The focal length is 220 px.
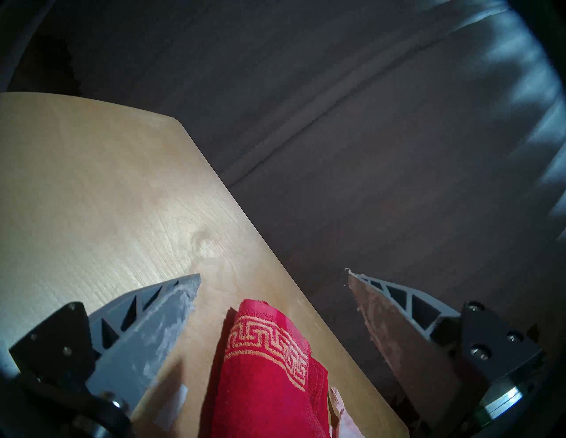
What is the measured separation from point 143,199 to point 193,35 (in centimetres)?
110.4

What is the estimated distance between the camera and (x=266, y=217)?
1.048 m

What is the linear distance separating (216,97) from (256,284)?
93.2cm

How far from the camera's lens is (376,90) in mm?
837

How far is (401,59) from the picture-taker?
78.5 centimetres

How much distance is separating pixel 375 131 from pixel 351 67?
289 mm

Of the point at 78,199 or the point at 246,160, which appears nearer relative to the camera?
the point at 78,199

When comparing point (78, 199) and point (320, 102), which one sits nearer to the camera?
point (78, 199)

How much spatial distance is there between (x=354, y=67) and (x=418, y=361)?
1.060 m

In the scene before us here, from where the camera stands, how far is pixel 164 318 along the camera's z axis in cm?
7.9

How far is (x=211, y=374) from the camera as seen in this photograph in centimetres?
19.7

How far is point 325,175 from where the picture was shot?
95.6cm

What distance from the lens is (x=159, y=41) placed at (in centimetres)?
92.5

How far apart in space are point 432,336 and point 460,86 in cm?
118.9

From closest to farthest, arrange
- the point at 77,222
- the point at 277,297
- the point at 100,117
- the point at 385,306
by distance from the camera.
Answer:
the point at 385,306
the point at 77,222
the point at 100,117
the point at 277,297

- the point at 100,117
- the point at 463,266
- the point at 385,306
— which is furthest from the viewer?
the point at 463,266

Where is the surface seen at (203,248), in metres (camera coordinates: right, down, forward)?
(-0.108, 0.043, 0.301)

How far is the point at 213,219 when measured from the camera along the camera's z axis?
0.362m

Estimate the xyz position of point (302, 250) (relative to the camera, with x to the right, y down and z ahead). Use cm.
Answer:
(11.5, 15.9, 105.1)

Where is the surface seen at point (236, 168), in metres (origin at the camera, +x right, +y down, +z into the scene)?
(-0.204, -0.236, 1.014)

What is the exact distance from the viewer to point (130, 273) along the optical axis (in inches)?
7.48

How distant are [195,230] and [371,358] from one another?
4.160 ft
